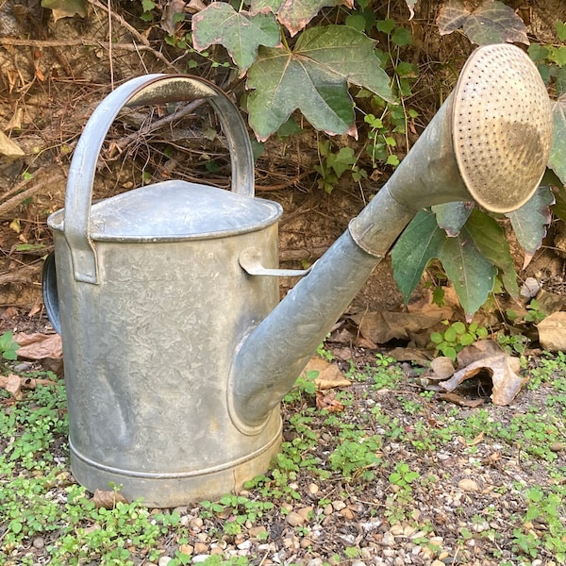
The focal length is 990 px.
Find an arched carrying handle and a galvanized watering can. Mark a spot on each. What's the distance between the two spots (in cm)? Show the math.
Arched carrying handle: at (100, 131), depth: about 91.7 cm
Galvanized watering can: at (217, 282), depth: about 96.2 cm
Gap in the image plane: about 17.6 cm
Depth gap = 96.2 - 91.7 = 4.5 cm
Distance = sqrt(gap in the image plane^2 + depth gap^2) = sqrt(17.6^2 + 4.5^2) = 18.2 cm
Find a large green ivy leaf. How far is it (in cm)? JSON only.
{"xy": [313, 80], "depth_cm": 113.3}
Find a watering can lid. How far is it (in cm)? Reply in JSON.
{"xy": [175, 214], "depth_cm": 96.0}
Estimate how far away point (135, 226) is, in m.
0.94
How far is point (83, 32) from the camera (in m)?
1.40
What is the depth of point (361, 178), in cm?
149.0
